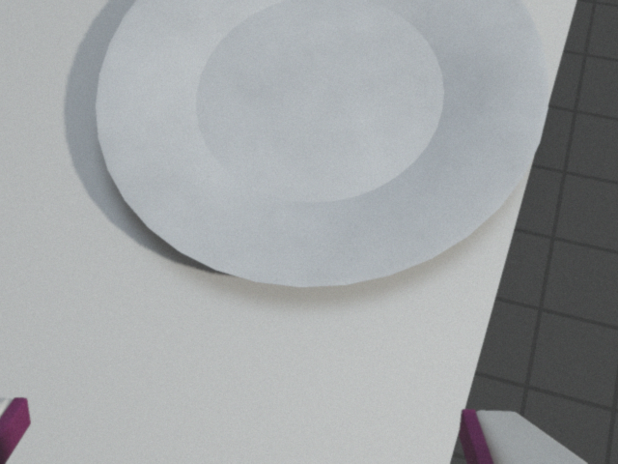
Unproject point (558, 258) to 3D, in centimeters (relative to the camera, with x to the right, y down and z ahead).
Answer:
(10.6, 1.1, 30.0)

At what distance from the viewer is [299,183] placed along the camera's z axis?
32.0 cm

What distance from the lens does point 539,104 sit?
31.1 centimetres

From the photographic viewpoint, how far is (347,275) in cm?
28.6

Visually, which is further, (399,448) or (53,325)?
(53,325)

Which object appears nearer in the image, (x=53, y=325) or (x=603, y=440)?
(x=603, y=440)

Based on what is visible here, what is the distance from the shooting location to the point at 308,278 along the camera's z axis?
0.287 metres

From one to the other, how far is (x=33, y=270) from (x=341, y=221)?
14.2cm

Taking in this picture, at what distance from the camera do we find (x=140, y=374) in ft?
0.965

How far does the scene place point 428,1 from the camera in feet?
1.151

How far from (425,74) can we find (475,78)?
24 millimetres

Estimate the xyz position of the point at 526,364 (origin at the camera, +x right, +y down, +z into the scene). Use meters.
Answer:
(0.087, 0.053, 0.283)

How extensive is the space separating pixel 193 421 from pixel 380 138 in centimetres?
15.1

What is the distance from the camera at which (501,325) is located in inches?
11.44

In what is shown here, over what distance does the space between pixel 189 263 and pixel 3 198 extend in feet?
0.329

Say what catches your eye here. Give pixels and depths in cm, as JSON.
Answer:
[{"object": "plate", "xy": [320, 129], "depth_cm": 33.1}]

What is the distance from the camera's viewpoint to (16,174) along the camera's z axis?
340 mm
